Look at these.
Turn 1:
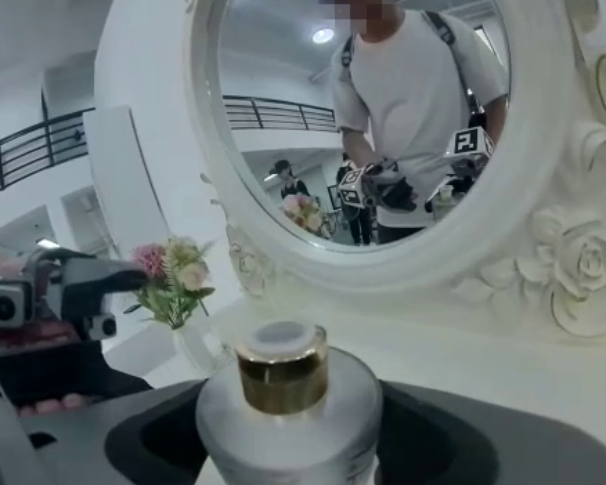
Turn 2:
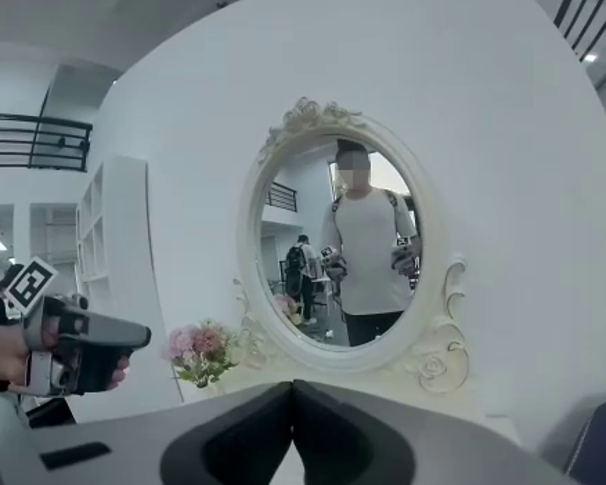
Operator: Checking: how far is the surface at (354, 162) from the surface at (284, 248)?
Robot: 29.5 cm.
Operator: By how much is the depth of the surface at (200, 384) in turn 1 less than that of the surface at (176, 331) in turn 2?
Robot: 38.7 cm.
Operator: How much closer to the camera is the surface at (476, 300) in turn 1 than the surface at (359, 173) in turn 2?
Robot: 32.0 cm.
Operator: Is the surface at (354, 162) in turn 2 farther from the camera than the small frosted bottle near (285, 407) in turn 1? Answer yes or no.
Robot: Yes.
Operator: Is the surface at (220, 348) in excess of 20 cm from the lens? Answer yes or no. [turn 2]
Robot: Yes.
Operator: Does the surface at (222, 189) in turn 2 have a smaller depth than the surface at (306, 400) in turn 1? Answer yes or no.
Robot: No.
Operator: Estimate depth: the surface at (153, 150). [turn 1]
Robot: 73.3 cm.
